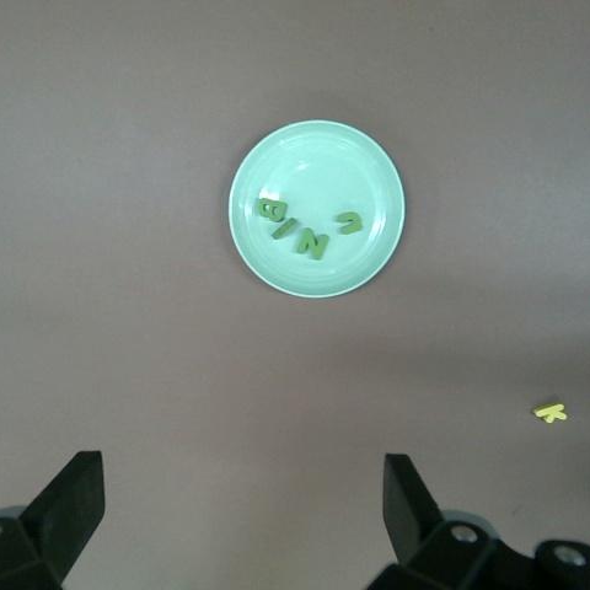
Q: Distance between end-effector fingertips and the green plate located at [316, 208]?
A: Distance from the claw tips to the green plate located at [316, 208] is estimated at 43.7 cm.
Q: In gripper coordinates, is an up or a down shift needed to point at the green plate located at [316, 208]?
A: To aim directly at the green plate located at [316, 208], the end effector must shift, in its own frame, up.
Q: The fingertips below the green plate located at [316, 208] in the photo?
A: Yes.
